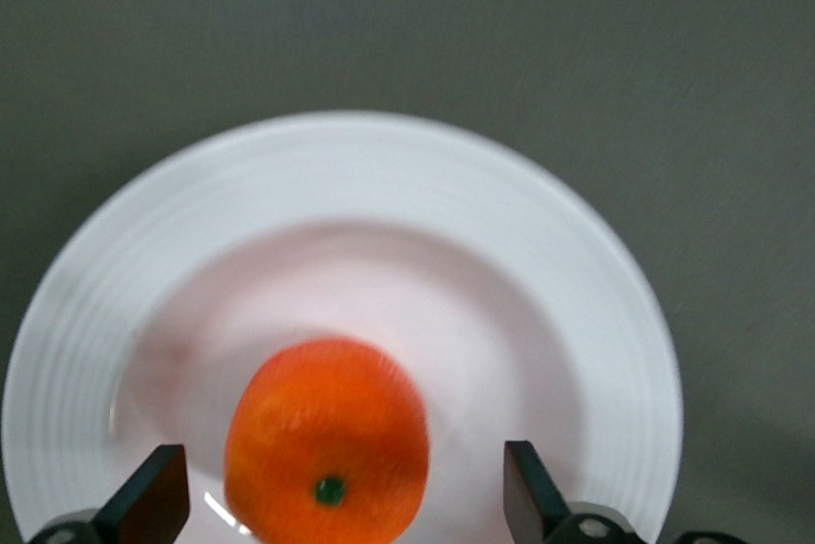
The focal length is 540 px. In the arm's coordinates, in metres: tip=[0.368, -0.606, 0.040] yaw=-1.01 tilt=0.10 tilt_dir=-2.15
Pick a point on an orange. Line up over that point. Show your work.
Orange: at (330, 452)
Spot straight below the gripper: (347, 478)
Offset right in the image: about -0.005 m
Offset up in the image: about 0.013 m
Image right, in the arm's axes = (cos(yaw), sin(yaw)) = (cos(-1.01), sin(-1.01)) = (0.532, -0.847)
Image up, in the arm's axes = (-sin(yaw), cos(yaw)) = (0.847, 0.532)
Move = offset right * image right + offset up * image up = -0.005 * (0.532, -0.847) + 0.013 * (0.847, 0.532) = (0.008, 0.011) m
New position = tip + move = (0.368, -0.606) + (0.008, 0.011) = (0.376, -0.595) m
Length of the move = sqrt(0.008^2 + 0.011^2) = 0.014 m
Lined up before the move (within 0.02 m)? 0.014 < 0.02, so yes
